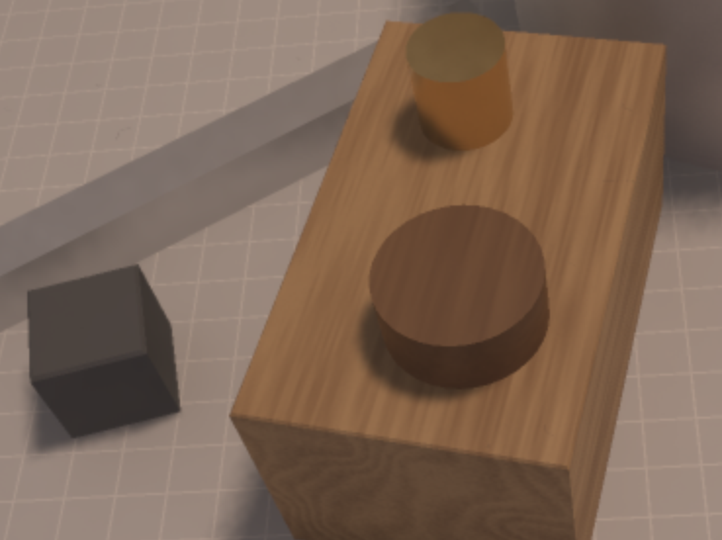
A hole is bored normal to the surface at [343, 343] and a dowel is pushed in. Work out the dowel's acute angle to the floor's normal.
0°.

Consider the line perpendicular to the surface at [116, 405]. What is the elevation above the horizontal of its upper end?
0°.

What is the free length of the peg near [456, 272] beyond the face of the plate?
1.3 cm.

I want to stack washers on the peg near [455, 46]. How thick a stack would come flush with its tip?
1.9 cm.

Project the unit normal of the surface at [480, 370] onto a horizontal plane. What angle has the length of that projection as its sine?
90°.

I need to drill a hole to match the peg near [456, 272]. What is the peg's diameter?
3.1 cm.

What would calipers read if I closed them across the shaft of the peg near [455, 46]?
2.0 cm.

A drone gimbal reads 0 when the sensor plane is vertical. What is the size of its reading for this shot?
50°.

